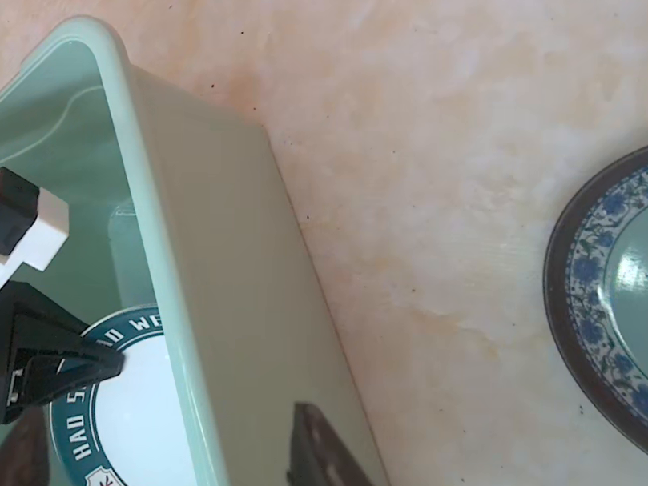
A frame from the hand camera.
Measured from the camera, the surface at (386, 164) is 39 cm away.
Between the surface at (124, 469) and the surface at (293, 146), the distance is 24 cm.
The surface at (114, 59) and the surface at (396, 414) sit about 27 cm from each other.
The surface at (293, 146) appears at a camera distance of 42 cm.
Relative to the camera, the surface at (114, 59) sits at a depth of 25 cm.
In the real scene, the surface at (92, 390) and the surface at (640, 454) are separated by 29 cm, point to point.
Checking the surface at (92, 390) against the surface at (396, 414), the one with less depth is the surface at (92, 390).
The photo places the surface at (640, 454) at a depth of 34 cm.
